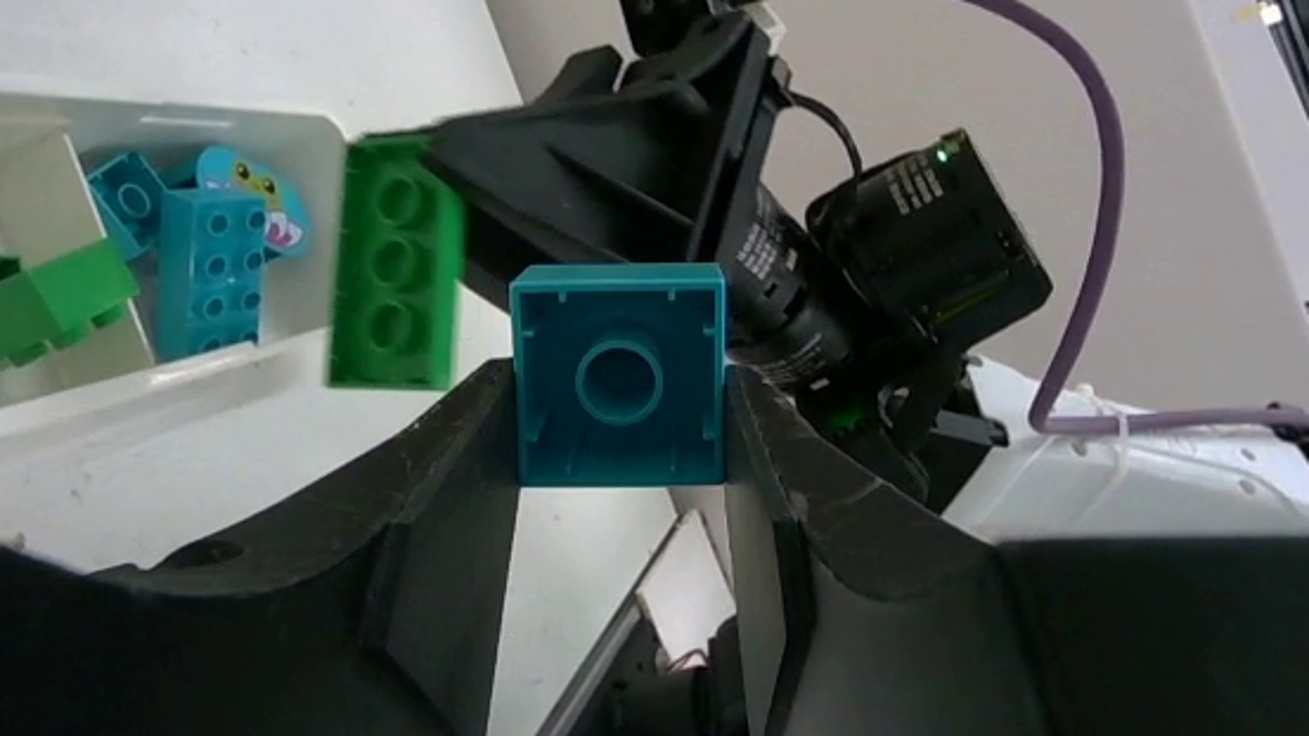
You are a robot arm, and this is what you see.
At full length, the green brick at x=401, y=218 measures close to 0.063 metres.
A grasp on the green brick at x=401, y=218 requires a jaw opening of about 0.030 metres.
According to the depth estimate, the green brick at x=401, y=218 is 0.228 metres from the camera.
